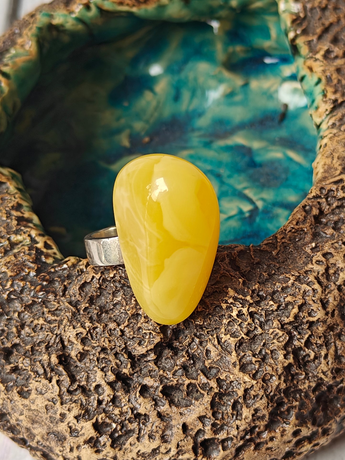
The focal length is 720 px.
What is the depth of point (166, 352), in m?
0.151
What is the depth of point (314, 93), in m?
0.186
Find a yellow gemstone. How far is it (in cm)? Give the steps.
Position in the image: (166, 233)
Edge pixels: (159, 154), (174, 322)
Span in pixels = sqrt((174 - 159)^2 + (322 - 154)^2) = 169 px
True span: about 3.4 cm
Depth = focal length * true span / span in pixels = 720 * 3.4 / 169 = 14.5 cm
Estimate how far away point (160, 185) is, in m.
0.142
